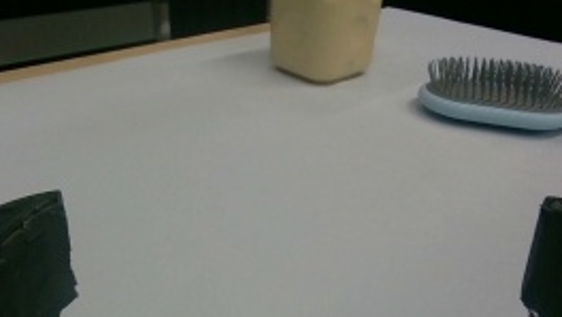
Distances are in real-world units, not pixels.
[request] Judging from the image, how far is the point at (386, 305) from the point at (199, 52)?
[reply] That's roughly 15.5 in.
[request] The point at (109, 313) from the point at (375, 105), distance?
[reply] Around 11.4 in.
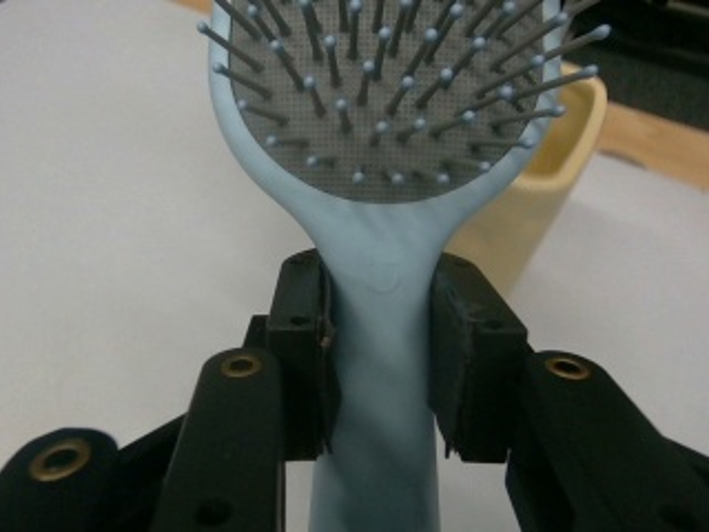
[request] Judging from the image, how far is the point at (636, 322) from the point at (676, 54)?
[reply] That's roughly 72.6 in.
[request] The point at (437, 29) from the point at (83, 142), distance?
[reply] Around 12.6 in.
